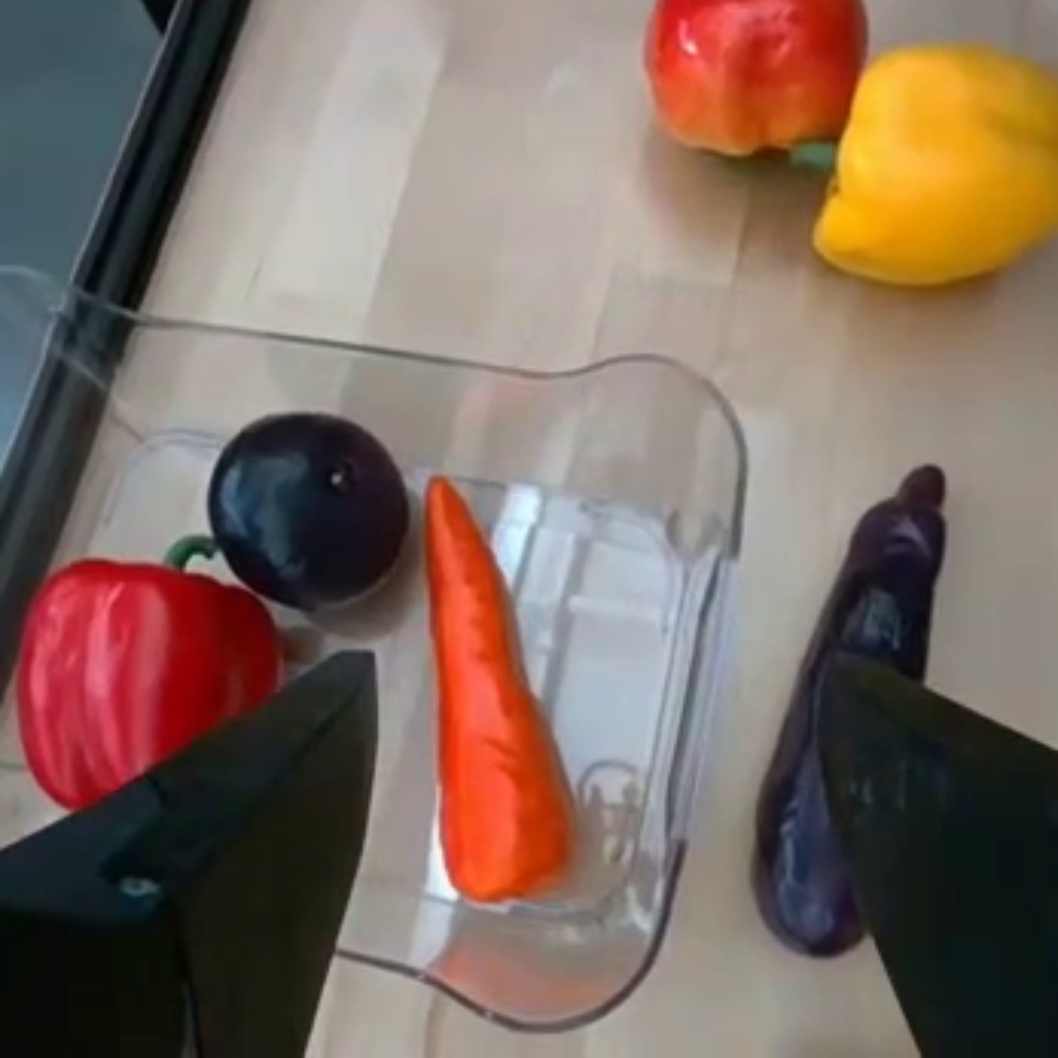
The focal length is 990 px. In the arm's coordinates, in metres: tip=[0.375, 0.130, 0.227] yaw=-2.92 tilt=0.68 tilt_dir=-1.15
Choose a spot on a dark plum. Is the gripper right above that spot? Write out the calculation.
Dark plum: at (306, 507)
Spot straight below the gripper: (664, 794)
Gap right in the picture ≈ -0.108 m
Gap up in the picture ≈ 0.086 m
Picture right, in the arm's axes = (cos(yaw), sin(yaw)) = (cos(-2.92), sin(-2.92)) = (-0.976, -0.220)
Picture up, in the arm's axes = (-sin(yaw), cos(yaw)) = (0.220, -0.976)
Move = gap right * picture right + gap up * picture up = -0.108 * (-0.976, -0.220) + 0.086 * (0.220, -0.976) = (0.124, -0.060) m
Goal = tip + move = (0.375, 0.130) + (0.124, -0.060) = (0.499, 0.070) m
Distance to move = sqrt(0.124^2 + (-0.060)^2) = 0.138 m
Lined up (within 0.02 m)? 0.138 >= 0.02, so no
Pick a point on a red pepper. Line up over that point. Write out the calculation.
Red pepper: at (138, 669)
Spot straight below the gripper: (664, 794)
Gap right in the picture ≈ -0.152 m
Gap up in the picture ≈ 0.033 m
Picture right, in the arm's axes = (cos(yaw), sin(yaw)) = (cos(-2.92), sin(-2.92)) = (-0.976, -0.220)
Picture up, in the arm's axes = (-sin(yaw), cos(yaw)) = (0.220, -0.976)
Move = gap right * picture right + gap up * picture up = -0.152 * (-0.976, -0.220) + 0.033 * (0.220, -0.976) = (0.156, 0.001) m
Goal = tip + move = (0.375, 0.130) + (0.156, 0.001) = (0.531, 0.131) m
Distance to move = sqrt(0.156^2 + 0.001^2) = 0.156 m
Lined up before the move (within 0.02 m)? 0.156 >= 0.02, so no
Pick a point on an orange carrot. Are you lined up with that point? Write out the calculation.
Orange carrot: at (486, 702)
Spot straight below the gripper: (664, 794)
Gap right in the picture ≈ -0.054 m
Gap up in the picture ≈ 0.028 m
Picture right, in the arm's axes = (cos(yaw), sin(yaw)) = (cos(-2.92), sin(-2.92)) = (-0.976, -0.220)
Picture up, in the arm's axes = (-sin(yaw), cos(yaw)) = (0.220, -0.976)
Move = gap right * picture right + gap up * picture up = -0.054 * (-0.976, -0.220) + 0.028 * (0.220, -0.976) = (0.059, -0.015) m
Goal = tip + move = (0.375, 0.130) + (0.059, -0.015) = (0.434, 0.115) m
Distance to move = sqrt(0.059^2 + (-0.015)^2) = 0.061 m
Lined up (within 0.02 m)? 0.061 >= 0.02, so no
